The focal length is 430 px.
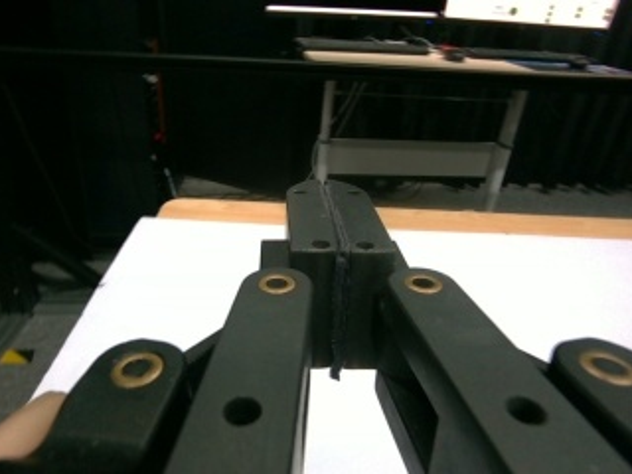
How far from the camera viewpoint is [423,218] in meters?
0.579

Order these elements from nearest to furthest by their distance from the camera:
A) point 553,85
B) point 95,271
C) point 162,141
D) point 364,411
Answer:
point 364,411, point 553,85, point 95,271, point 162,141

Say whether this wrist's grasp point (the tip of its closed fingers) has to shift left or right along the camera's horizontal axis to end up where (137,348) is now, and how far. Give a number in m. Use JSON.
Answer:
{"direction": "left", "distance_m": 0.030}

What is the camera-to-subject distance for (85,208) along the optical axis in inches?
58.70

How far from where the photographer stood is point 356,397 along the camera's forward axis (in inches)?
10.86

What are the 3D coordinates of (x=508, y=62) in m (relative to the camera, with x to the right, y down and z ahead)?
(0.636, -0.581, 1.453)

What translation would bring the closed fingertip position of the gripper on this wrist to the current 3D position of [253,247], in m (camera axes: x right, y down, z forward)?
(-0.068, 0.009, 0.324)

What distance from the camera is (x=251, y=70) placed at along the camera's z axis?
1.098 metres

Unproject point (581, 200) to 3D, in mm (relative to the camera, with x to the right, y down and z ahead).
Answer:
(1564, -216, 2608)

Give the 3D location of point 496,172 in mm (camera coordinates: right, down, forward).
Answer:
(776, -278, 1892)

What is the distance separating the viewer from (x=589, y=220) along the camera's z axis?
0.619 metres

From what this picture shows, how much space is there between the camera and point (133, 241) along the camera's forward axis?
424mm

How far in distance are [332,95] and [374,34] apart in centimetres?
41.3

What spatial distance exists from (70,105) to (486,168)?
5.471ft

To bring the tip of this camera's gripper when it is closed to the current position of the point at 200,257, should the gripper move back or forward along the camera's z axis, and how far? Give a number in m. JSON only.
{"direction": "forward", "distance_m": 0.298}

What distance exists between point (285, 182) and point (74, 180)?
98.8 centimetres

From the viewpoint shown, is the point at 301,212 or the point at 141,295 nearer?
the point at 301,212

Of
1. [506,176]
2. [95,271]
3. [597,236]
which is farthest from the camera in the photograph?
[506,176]

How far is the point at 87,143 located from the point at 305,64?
0.791m

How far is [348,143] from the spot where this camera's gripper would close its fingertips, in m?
1.775

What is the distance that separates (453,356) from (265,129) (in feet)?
6.672

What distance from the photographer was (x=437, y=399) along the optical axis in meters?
0.062

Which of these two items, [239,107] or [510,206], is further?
[510,206]

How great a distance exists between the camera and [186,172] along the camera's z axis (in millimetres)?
2100

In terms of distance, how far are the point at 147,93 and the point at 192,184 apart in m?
0.815

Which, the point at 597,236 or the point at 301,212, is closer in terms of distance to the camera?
the point at 301,212

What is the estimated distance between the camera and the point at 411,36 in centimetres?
167.4
